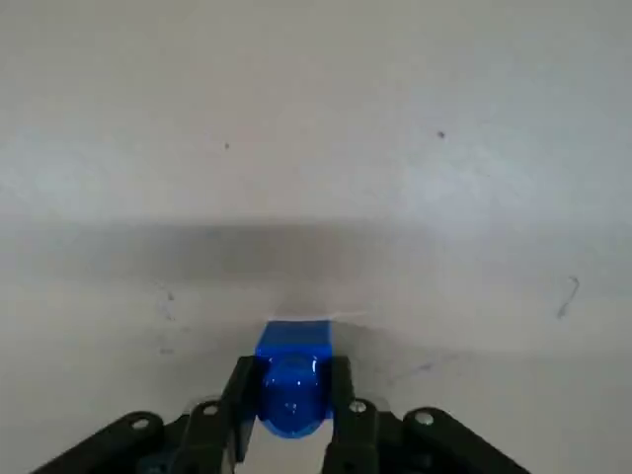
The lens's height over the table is 18.4 centimetres.
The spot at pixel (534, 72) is 0.0 centimetres above the table.
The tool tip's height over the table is 3.3 centimetres.
